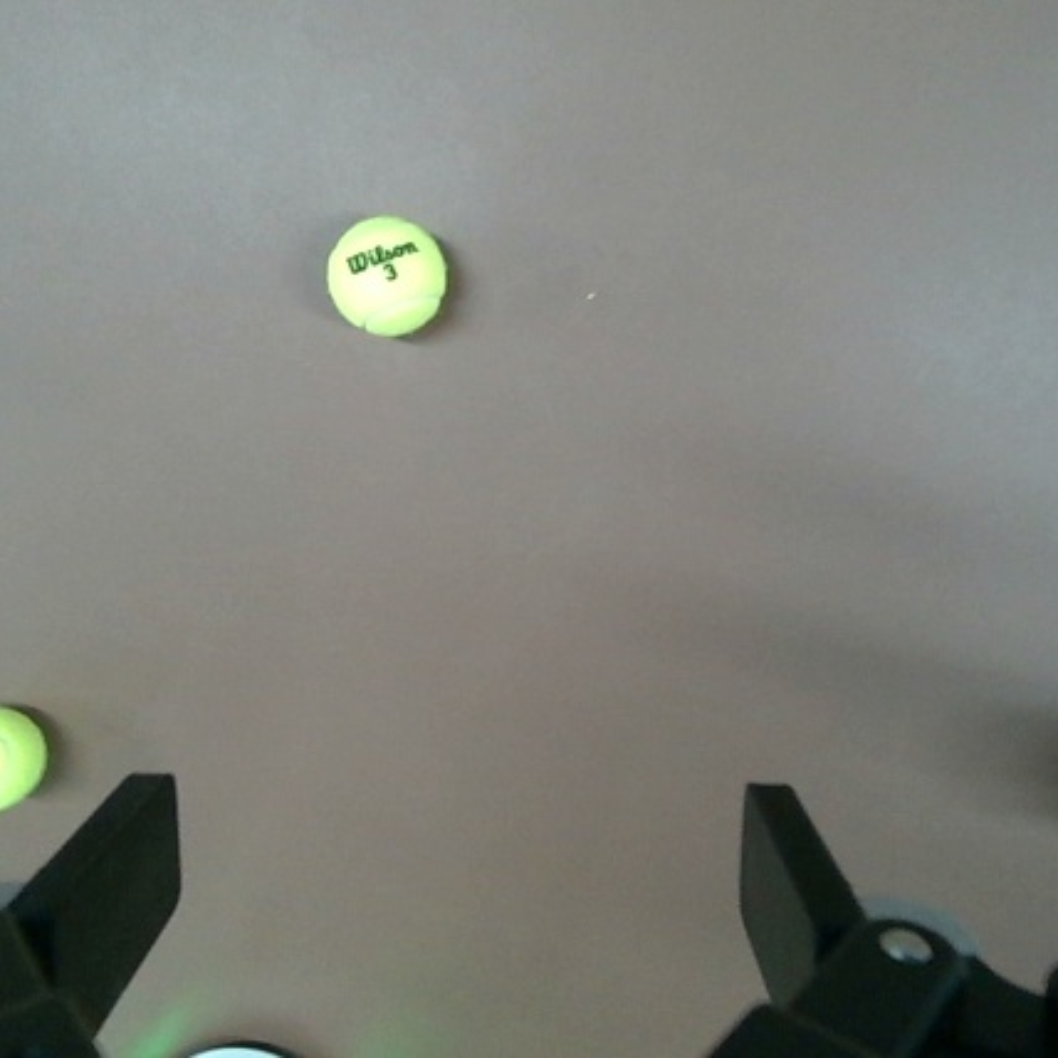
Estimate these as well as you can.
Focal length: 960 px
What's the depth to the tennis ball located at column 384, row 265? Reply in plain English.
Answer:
From the lens, the tennis ball located at column 384, row 265 is about 0.541 m away.
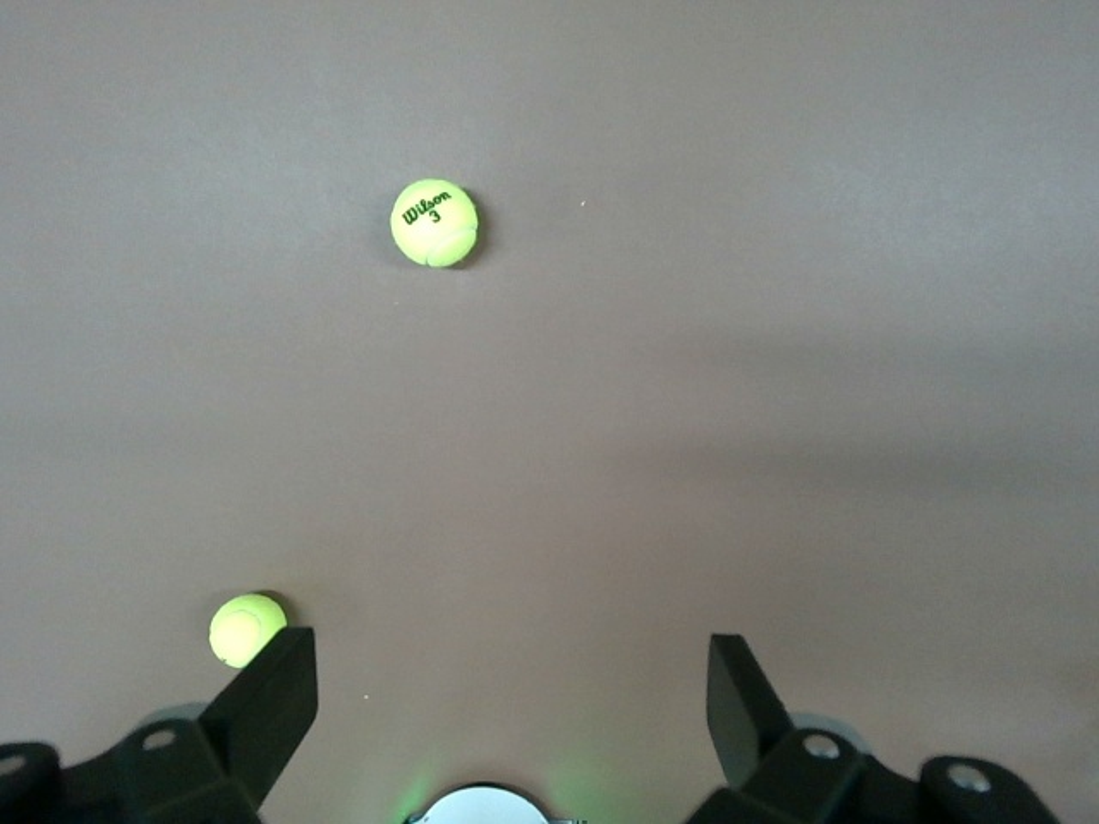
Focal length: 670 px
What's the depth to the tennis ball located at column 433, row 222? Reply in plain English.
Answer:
From the lens, the tennis ball located at column 433, row 222 is about 0.514 m away.
